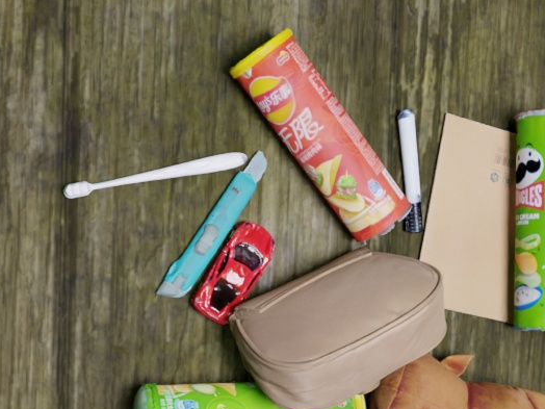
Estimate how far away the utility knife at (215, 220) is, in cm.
93.7
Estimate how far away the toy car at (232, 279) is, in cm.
93.9
